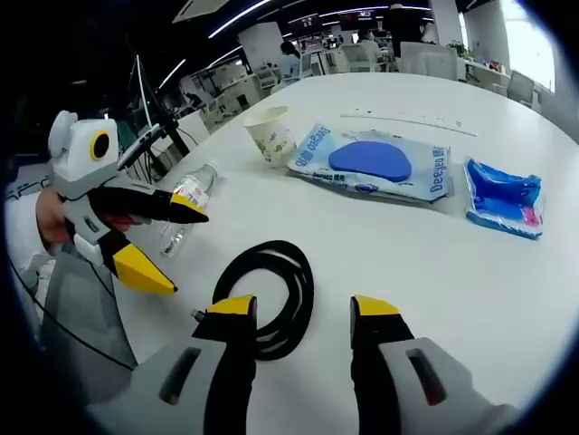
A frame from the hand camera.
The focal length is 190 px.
Tell me the depth offset from the point at <384, 203> to the point at <384, 136>.
Answer: Around 5.7 cm.
How far is the point at <216, 58> from me, looking through this camera?
Answer: Around 358.3 cm.
Which one is closer up, the point at <306, 254> or the point at <197, 72>?
Answer: The point at <306, 254>.
What's the distance from my viewpoint to the point at <240, 277>?
Answer: Around 17.9 cm.
